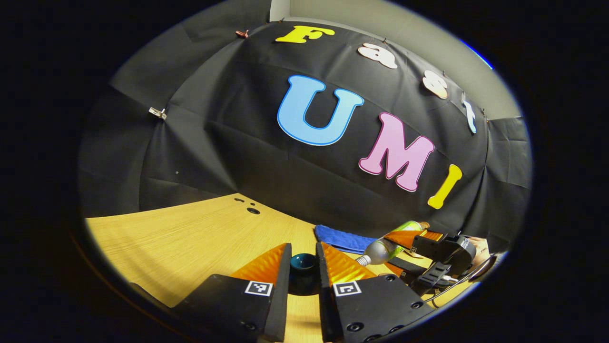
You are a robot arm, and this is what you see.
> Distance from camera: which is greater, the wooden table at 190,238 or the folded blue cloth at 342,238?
The folded blue cloth is deeper.
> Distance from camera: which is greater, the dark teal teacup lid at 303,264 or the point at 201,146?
The point at 201,146 is deeper.
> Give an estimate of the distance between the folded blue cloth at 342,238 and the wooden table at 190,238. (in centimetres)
About 50.8 centimetres, straight-line.
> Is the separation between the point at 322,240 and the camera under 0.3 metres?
no
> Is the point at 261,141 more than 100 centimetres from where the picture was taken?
no
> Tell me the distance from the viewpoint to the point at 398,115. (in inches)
It's 24.1 inches away.
